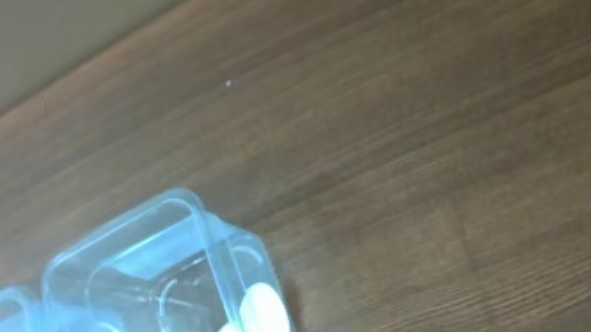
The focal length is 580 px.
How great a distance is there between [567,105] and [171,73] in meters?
0.34

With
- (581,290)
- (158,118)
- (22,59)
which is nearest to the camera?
(581,290)

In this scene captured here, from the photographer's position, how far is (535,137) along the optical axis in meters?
0.39

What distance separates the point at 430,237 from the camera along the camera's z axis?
1.318 feet

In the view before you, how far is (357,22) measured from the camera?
1.563 feet

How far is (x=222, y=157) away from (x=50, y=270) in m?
0.15

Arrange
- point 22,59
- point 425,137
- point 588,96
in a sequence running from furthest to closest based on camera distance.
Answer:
point 22,59, point 425,137, point 588,96

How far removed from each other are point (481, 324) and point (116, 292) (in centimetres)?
29.0

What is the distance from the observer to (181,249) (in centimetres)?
45.5

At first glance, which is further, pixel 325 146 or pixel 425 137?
pixel 325 146

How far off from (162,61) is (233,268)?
0.21 m

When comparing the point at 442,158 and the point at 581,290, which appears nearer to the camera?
the point at 581,290

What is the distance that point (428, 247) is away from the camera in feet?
1.31

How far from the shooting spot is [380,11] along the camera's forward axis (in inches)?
18.50

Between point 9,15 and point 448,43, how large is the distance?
372 mm

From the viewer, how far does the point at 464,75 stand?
1.391 feet

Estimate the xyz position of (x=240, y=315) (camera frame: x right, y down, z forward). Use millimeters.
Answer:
(-41, 115, 446)

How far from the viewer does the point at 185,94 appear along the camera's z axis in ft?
1.75

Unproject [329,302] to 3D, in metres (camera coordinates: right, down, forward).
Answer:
(0.026, 0.101, 0.421)

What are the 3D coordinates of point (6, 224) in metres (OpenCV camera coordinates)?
(-0.268, 0.056, 0.580)

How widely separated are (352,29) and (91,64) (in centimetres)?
26.6

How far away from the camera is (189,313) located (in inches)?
18.43

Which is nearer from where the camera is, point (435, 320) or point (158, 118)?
point (435, 320)
